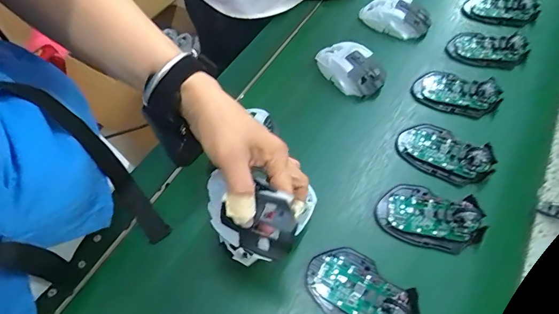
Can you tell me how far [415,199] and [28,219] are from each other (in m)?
0.387

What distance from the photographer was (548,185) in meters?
0.447

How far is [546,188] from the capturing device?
446 millimetres

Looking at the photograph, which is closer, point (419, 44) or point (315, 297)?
point (315, 297)

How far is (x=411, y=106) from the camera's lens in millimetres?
528

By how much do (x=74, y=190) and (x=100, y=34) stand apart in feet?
0.465

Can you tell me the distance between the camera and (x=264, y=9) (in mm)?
628

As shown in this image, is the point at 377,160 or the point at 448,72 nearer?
the point at 377,160

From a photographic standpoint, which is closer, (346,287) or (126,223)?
(346,287)

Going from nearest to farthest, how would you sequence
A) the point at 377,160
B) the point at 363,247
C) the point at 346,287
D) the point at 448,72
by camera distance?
the point at 346,287 < the point at 363,247 < the point at 377,160 < the point at 448,72

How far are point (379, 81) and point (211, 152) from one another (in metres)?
0.322

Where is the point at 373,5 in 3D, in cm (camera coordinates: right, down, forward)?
(16.1, -26.2, 63.3)

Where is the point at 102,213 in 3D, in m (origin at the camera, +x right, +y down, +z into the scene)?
(-0.181, 0.058, 0.377)

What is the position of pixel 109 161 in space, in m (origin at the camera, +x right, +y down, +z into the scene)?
(-0.179, 0.005, 0.388)

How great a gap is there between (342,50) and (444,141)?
0.197 m

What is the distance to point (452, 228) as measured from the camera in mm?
412

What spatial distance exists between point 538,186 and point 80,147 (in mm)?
515

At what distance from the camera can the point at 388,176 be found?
0.458 meters

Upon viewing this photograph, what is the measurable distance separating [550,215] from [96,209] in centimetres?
49.4

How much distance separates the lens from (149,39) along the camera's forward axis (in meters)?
0.309

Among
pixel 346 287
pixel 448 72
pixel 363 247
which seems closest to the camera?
pixel 346 287

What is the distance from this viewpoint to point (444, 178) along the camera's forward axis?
0.456 m

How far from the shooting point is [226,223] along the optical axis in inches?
12.07
